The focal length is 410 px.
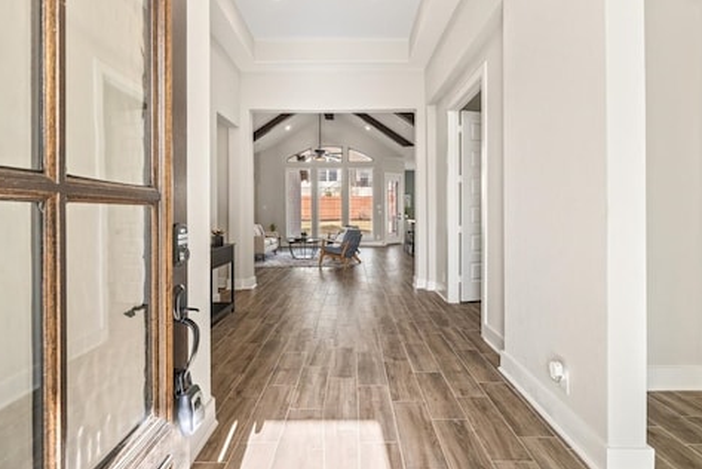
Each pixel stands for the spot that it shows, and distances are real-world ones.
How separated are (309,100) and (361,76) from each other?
32.9 inches

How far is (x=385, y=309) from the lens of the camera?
4700mm

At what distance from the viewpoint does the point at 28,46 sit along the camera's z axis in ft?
1.77

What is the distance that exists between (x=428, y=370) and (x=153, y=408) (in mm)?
2306

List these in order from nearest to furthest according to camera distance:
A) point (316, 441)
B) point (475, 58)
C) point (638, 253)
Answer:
point (638, 253) < point (316, 441) < point (475, 58)

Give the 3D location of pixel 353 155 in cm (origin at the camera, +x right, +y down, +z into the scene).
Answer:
(11, -253, 1297)

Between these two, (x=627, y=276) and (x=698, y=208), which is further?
(x=698, y=208)

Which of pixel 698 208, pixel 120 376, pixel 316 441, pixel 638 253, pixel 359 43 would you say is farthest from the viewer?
pixel 359 43

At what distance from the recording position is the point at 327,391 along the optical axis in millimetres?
2583

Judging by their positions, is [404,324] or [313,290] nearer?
[404,324]

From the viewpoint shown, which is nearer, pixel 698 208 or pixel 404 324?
pixel 698 208

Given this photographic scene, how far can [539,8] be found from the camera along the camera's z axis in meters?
2.22

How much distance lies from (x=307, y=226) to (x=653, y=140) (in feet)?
36.2

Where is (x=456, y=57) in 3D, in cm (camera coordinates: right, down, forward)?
(105, -177, 401)

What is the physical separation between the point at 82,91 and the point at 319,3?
186 inches

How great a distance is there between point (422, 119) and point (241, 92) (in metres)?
2.66

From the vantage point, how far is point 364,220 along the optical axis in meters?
13.1

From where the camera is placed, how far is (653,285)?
100 inches

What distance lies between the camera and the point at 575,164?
1.92 m

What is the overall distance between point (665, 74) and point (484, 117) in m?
1.30

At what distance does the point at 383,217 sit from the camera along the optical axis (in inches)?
511

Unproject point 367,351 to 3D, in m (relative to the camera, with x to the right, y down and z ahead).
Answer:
(0.13, 0.92, 3.30)

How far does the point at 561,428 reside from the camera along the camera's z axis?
2.04 meters
